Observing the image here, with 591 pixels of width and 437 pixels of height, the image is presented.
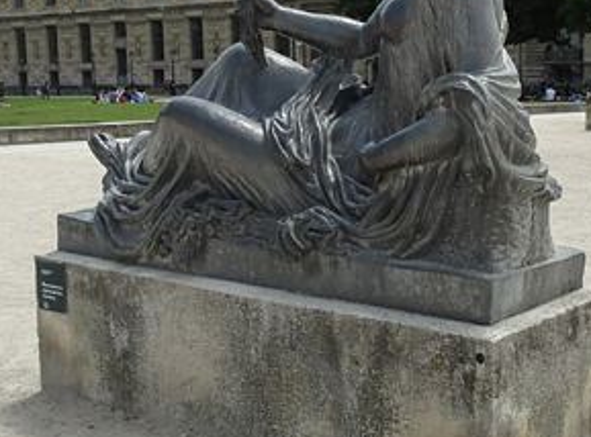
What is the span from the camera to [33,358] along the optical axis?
17.5ft

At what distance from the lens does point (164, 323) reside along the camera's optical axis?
4.12m

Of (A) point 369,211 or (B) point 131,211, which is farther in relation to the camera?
(B) point 131,211

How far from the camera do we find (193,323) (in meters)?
4.01

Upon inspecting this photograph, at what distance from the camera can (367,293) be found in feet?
11.7

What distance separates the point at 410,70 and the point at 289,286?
3.18 ft

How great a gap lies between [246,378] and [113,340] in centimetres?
82

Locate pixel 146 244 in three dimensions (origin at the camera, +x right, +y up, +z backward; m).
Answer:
(-0.65, -0.11, -4.23)

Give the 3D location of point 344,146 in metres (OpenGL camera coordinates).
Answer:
(0.20, 0.29, -3.84)

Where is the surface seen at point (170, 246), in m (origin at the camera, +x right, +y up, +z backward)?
(-0.54, -0.12, -4.16)

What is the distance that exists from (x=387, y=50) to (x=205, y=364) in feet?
4.89

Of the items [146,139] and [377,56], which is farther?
[146,139]

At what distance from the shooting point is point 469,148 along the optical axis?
328 centimetres

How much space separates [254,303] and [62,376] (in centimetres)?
136

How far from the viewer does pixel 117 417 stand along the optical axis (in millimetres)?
4334

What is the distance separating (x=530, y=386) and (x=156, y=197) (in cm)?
184

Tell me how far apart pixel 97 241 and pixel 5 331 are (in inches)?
67.8

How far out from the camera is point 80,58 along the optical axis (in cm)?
7999

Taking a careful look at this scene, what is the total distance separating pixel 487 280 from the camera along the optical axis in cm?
323

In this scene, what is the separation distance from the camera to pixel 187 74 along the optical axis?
73554 mm

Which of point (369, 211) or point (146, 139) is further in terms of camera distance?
point (146, 139)
